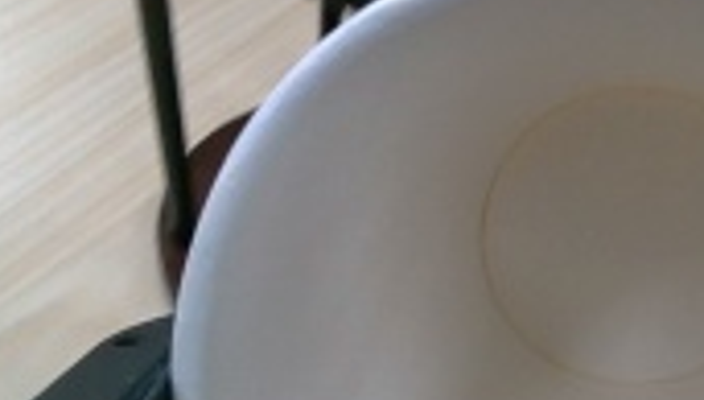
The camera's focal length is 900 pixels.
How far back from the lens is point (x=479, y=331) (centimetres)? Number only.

13.2

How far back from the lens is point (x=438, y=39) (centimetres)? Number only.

8.0

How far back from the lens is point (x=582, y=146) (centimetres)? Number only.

12.4

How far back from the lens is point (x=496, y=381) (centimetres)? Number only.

13.1

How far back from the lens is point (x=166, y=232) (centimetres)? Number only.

25.9

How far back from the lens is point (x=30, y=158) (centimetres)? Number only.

28.8

